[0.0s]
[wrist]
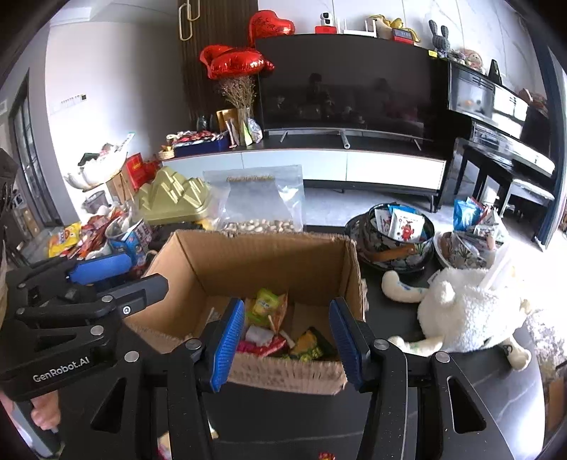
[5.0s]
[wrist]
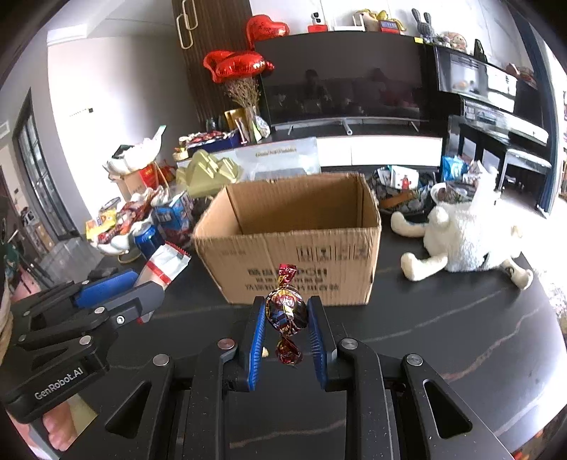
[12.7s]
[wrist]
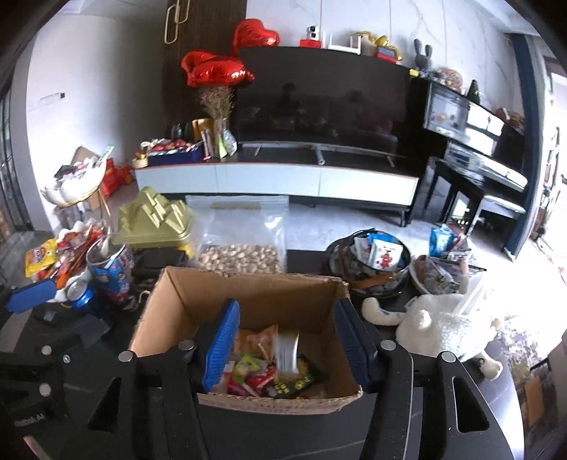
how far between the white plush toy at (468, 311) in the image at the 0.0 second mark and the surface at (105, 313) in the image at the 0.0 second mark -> About 36.0 centimetres
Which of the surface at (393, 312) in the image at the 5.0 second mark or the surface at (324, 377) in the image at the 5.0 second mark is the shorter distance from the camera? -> The surface at (324, 377) in the image at the 5.0 second mark
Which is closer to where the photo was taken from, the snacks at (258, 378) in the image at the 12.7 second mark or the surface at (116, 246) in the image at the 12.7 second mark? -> The snacks at (258, 378) in the image at the 12.7 second mark
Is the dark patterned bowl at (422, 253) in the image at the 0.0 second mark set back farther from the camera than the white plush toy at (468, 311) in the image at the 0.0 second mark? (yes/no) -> Yes
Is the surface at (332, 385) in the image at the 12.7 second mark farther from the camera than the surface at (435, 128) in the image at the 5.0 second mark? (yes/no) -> No
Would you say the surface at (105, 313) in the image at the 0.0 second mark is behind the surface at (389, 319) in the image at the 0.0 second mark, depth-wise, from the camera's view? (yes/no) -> No
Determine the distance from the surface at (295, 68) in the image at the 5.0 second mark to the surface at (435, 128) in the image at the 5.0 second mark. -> About 110.2 centimetres
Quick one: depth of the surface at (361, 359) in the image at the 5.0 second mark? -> About 6.7 centimetres
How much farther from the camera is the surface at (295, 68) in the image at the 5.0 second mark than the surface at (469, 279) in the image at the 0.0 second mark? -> 93.5 centimetres
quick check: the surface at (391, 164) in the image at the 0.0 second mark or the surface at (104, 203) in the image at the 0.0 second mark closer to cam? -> The surface at (391, 164) in the image at the 0.0 second mark
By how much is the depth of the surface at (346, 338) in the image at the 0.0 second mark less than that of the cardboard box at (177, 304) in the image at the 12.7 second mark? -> 19.8 centimetres
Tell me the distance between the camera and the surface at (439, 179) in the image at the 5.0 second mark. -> About 127.1 centimetres
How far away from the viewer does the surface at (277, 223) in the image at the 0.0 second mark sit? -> About 48.6 centimetres
